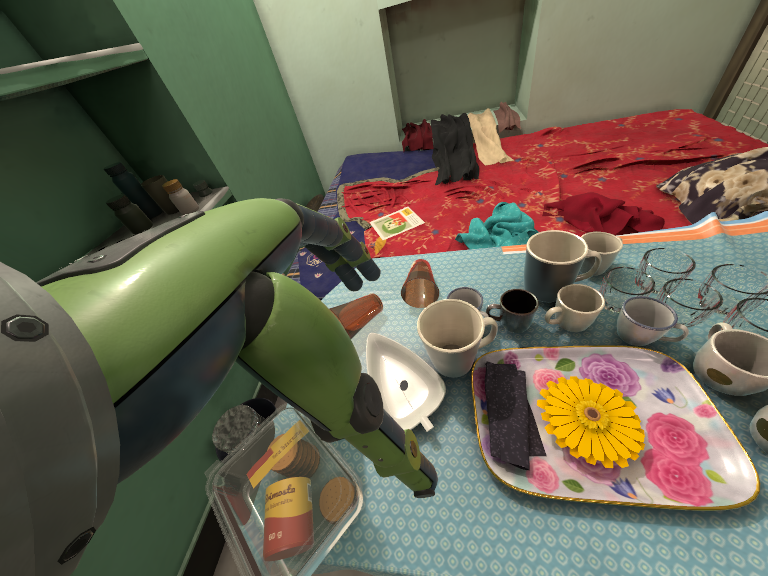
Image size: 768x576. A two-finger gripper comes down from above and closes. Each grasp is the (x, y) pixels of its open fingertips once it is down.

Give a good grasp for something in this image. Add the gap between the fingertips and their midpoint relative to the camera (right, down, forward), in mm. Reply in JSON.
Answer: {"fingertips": [[404, 278], [437, 276]], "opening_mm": 61, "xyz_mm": [69, -20, 533]}

